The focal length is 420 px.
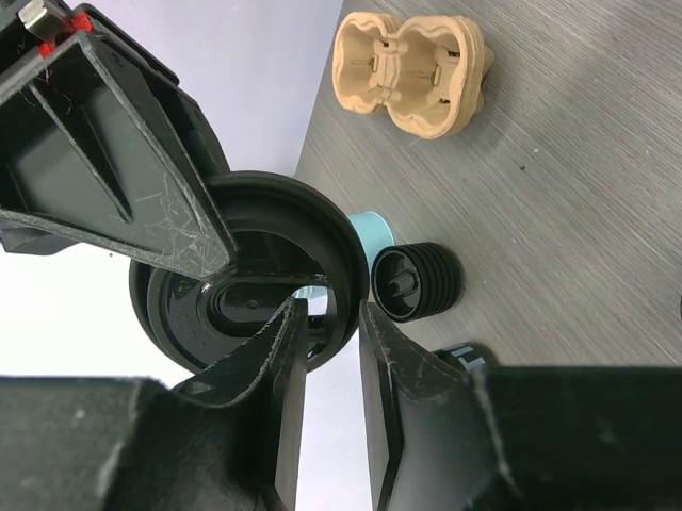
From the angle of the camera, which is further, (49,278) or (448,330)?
(49,278)

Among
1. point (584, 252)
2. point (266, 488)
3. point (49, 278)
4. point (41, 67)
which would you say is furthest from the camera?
point (49, 278)

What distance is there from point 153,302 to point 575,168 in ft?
1.159

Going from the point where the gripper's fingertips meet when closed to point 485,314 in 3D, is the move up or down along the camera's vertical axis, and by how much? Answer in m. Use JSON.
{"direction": "down", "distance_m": 0.047}

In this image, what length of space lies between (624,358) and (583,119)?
20.5 centimetres

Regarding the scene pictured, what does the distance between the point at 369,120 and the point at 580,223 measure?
32.7cm

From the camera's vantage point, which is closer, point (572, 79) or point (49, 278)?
point (572, 79)

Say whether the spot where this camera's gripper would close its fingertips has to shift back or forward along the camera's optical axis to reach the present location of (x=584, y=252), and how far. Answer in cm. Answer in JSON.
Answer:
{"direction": "forward", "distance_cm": 21.7}

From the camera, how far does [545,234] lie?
395 millimetres

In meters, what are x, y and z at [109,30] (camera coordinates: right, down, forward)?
(-0.080, -0.078, 0.142)

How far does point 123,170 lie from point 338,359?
60.5 centimetres

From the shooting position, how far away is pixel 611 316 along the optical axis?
35.6 cm

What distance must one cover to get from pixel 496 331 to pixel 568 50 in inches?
11.20

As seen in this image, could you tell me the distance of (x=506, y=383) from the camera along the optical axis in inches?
1.33

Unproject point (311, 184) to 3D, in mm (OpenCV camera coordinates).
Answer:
(-56, -136, 777)

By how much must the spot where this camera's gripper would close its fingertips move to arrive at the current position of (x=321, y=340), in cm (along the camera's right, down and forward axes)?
(-0.4, 1.3, 0.8)

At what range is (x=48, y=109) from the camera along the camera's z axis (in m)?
0.127

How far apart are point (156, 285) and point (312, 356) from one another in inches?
2.41

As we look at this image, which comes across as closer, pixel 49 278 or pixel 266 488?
pixel 266 488

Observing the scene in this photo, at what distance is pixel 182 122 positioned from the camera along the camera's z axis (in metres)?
0.163

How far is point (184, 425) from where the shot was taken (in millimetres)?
39

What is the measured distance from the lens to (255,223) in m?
0.140

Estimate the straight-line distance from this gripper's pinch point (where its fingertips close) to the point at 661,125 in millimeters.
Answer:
301

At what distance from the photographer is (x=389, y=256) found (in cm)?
49.2

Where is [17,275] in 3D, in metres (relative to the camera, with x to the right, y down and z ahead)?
(-0.502, 0.027, 0.639)

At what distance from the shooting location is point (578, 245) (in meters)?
0.369

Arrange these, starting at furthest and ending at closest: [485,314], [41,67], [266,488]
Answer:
[485,314]
[41,67]
[266,488]
